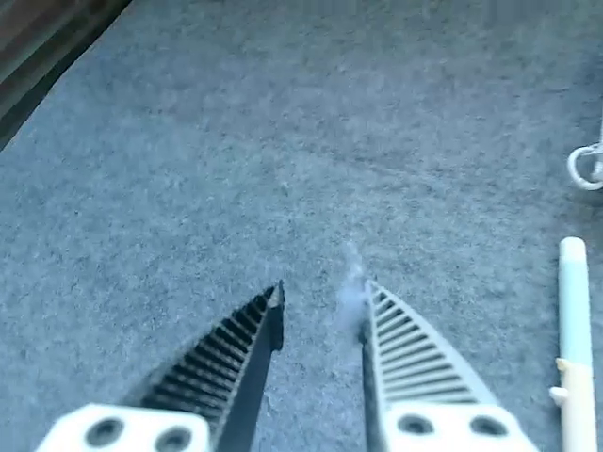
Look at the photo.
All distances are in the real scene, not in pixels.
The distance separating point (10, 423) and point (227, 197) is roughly 0.20 meters.
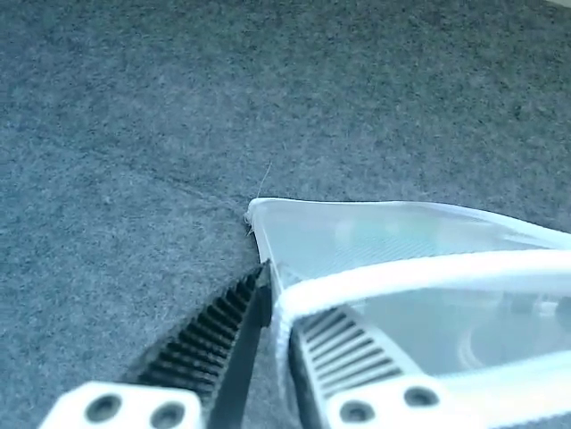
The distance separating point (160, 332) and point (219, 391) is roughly 0.21 meters.
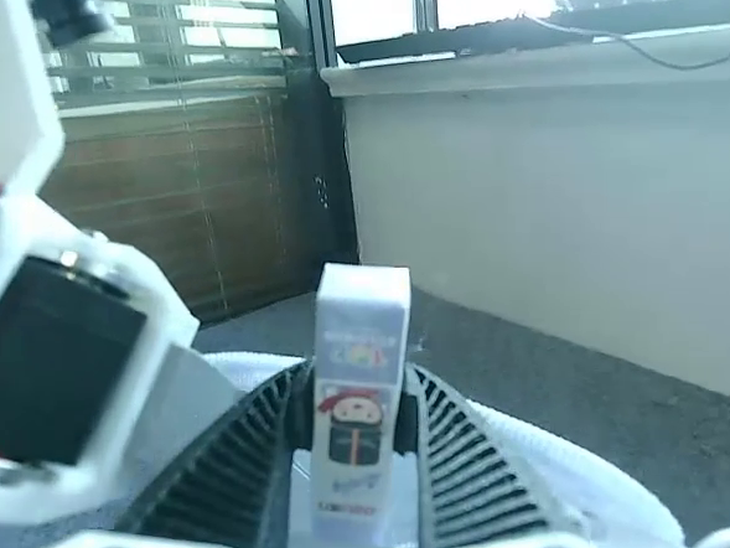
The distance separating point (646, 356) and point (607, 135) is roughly 0.19 meters.
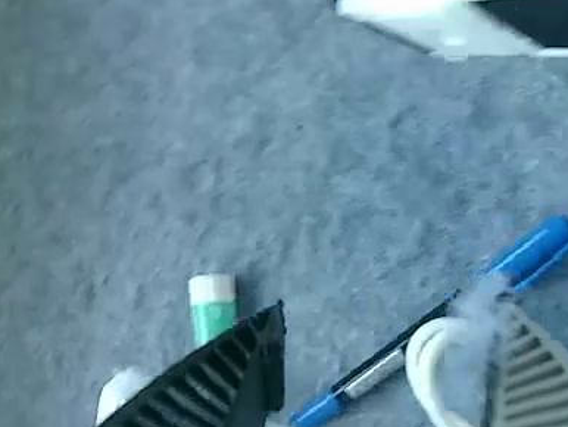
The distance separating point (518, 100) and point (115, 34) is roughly 0.21 meters.
